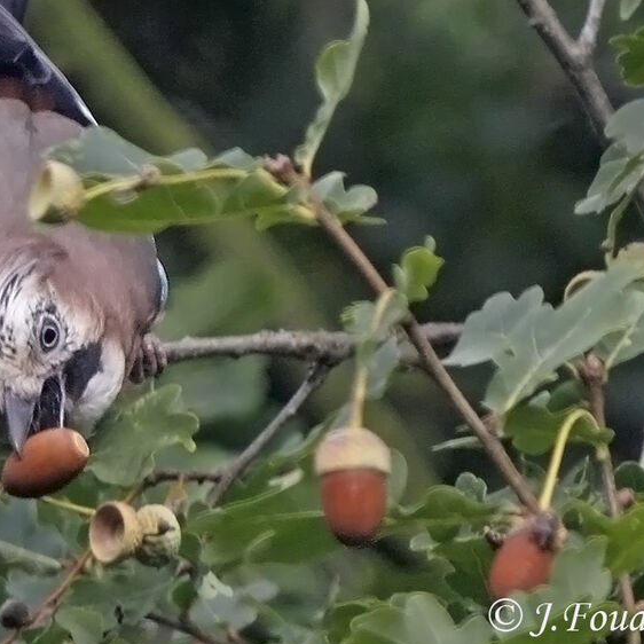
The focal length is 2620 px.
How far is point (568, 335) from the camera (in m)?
0.694
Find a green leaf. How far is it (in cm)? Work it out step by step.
Location: (165, 185)
Edges: (36, 185), (297, 199)
Apparent size = √((297 − 36)² + (199 − 185)²) = 261 px
Actual size ≈ 6.5 cm
Depth = focal length × actual size ÷ apparent size = 2620 × 6.5 ÷ 261 = 65.2 cm
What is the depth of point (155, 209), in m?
0.655
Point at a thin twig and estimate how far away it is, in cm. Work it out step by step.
Location: (429, 354)
Edges: (321, 204), (532, 509)
Apparent size = √((532 − 321)² + (509 − 204)²) = 371 px
Actual size ≈ 9.4 cm
Depth = focal length × actual size ÷ apparent size = 2620 × 9.4 ÷ 371 = 66.4 cm
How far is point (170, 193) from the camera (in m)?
0.650
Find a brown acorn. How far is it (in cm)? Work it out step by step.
Location: (353, 484)
Edges: (351, 427), (356, 544)
Apparent size = √((356 − 351)² + (544 − 427)²) = 117 px
Actual size ≈ 2.9 cm
Depth = focal length × actual size ÷ apparent size = 2620 × 2.9 ÷ 117 = 64.9 cm
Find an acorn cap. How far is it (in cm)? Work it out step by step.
Location: (352, 452)
Edges: (315, 452), (387, 450)
Apparent size = √((387 − 315)² + (452 − 450)²) = 72 px
Actual size ≈ 1.8 cm
Depth = focal length × actual size ÷ apparent size = 2620 × 1.8 ÷ 72 = 65.5 cm
